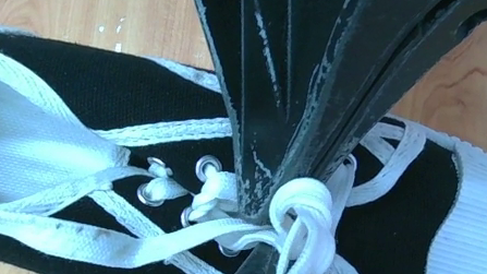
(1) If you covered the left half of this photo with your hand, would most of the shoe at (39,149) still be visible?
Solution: no
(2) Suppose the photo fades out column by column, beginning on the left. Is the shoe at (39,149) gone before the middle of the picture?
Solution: yes
